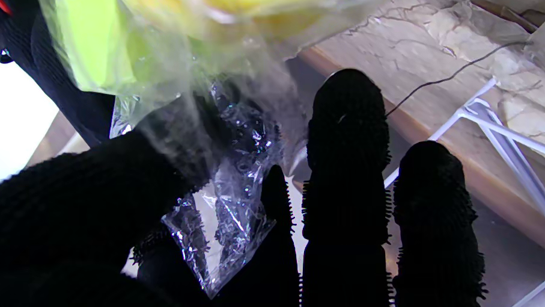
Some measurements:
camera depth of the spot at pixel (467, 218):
10.2 cm
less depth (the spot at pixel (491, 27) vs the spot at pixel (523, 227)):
The spot at pixel (491, 27)
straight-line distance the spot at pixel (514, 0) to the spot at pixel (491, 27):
2.3 cm
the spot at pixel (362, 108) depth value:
9.0 cm
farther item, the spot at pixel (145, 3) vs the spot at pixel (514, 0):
The spot at pixel (514, 0)
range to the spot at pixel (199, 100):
9.1 cm
